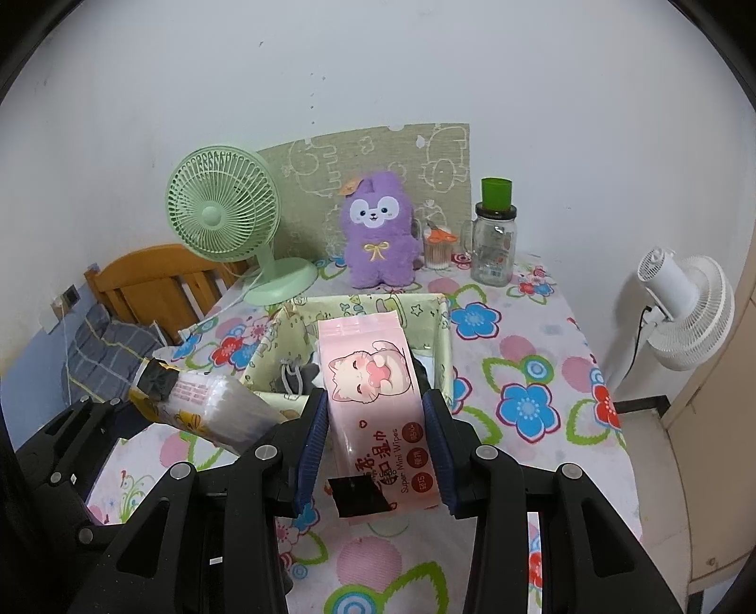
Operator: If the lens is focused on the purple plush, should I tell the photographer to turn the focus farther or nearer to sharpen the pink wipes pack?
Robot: Nearer.
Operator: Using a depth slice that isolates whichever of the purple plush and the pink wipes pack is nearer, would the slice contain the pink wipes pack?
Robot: Yes.
